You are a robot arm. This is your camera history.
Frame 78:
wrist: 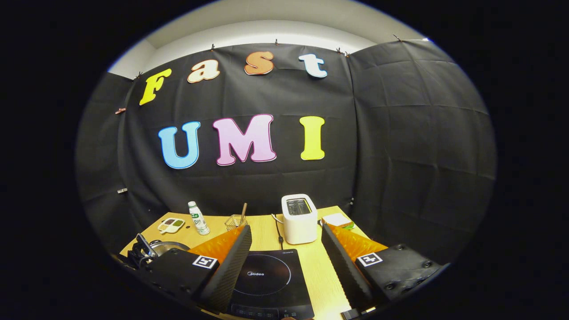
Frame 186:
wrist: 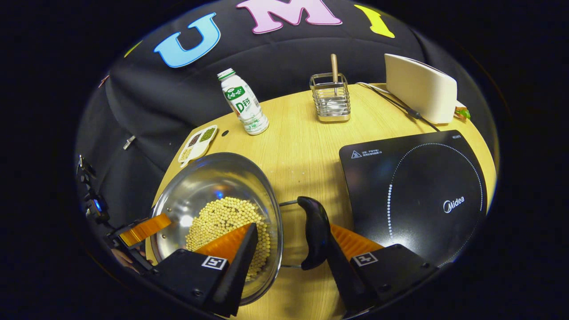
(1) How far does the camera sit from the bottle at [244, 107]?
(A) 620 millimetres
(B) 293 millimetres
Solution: B
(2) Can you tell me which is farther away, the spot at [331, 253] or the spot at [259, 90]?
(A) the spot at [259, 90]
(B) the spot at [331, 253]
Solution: A
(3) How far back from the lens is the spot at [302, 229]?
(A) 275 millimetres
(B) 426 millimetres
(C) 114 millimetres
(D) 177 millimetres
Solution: D
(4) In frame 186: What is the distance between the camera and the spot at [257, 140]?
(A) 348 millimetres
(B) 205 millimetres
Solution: A
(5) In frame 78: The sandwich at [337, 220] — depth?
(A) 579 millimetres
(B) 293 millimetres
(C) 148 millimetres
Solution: A
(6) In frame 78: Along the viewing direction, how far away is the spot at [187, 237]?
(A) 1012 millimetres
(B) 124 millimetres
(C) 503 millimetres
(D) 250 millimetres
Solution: C
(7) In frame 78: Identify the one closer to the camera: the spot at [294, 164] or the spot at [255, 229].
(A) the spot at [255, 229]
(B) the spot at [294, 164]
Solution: A
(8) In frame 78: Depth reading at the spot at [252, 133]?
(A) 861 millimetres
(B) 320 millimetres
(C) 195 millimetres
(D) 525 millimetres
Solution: A
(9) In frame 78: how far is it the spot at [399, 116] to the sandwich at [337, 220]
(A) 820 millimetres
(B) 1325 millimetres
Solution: A
